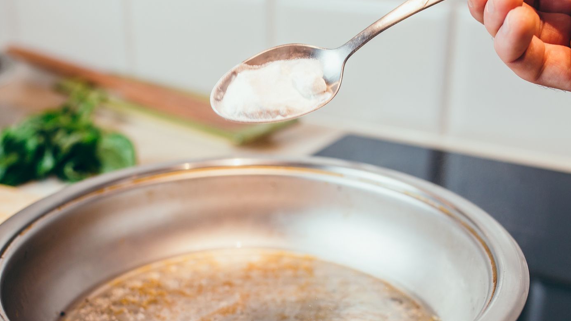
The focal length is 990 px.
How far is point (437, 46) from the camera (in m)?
0.64
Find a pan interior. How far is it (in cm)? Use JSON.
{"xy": [246, 222], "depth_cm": 54.9}
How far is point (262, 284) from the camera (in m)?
0.51
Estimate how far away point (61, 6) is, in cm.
82.0
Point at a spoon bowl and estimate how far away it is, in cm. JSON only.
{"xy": [276, 55], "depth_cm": 49.1}
